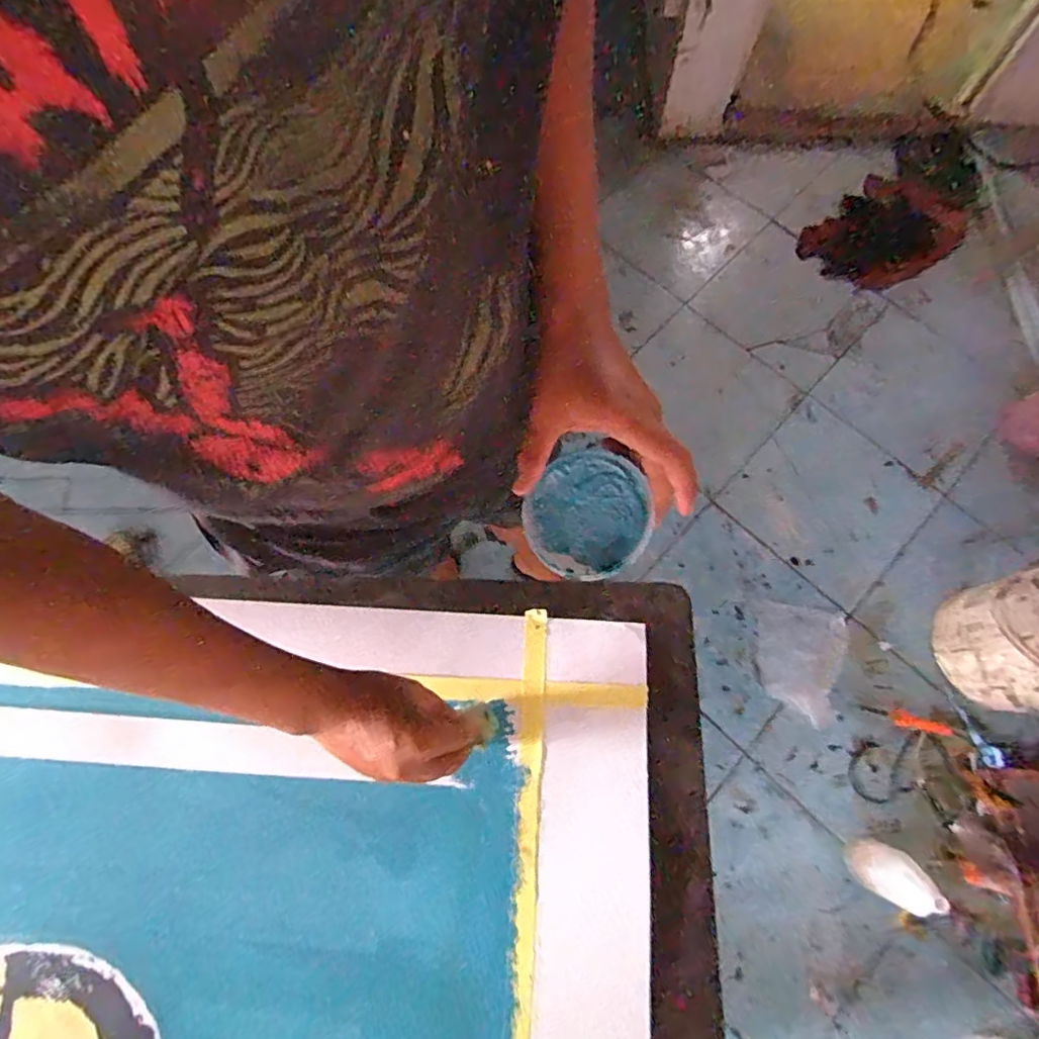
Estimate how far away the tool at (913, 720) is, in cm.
118.7
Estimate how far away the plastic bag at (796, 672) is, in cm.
120.0
